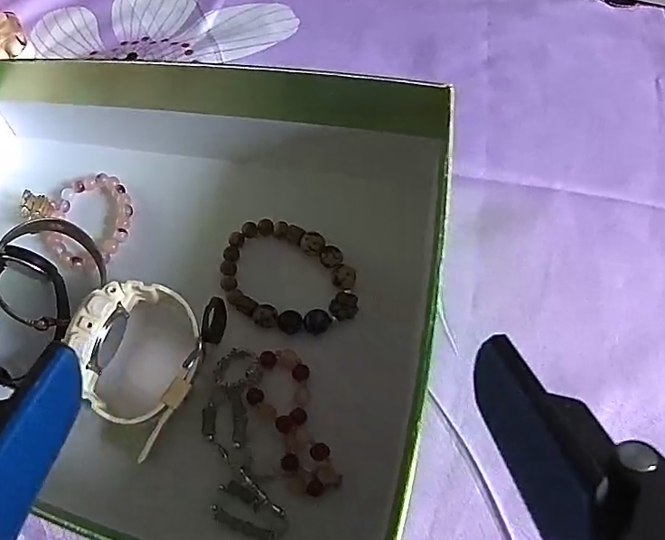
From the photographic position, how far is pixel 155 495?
0.224 metres

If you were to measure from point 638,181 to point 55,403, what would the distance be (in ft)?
1.040

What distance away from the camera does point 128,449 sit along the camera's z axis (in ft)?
0.767

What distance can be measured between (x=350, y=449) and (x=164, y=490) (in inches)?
3.26

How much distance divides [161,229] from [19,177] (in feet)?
0.371

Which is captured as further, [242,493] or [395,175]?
[395,175]

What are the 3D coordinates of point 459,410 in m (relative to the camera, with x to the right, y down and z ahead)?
(0.057, 0.064, 0.242)

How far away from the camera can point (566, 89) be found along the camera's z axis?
327mm

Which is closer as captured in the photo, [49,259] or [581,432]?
[581,432]

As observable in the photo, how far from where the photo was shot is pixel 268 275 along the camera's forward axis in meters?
0.272

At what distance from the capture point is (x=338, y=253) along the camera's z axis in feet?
0.881

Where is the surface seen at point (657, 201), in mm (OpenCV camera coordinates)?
(192, -33, 286)

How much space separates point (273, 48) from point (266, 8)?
4.9 centimetres

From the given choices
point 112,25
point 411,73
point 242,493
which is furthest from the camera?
point 112,25

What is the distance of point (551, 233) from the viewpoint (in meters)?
0.280

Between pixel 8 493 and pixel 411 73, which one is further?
pixel 411 73

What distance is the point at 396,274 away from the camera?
0.883ft

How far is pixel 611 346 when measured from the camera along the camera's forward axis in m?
0.250

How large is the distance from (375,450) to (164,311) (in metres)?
0.120

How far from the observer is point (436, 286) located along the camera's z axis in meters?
0.187

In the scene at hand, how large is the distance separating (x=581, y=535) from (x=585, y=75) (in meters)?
0.343

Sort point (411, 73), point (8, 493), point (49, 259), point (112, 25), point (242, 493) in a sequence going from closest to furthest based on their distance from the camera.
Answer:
point (8, 493) → point (242, 493) → point (49, 259) → point (411, 73) → point (112, 25)

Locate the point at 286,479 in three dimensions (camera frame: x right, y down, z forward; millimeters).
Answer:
(-18, 90, 225)
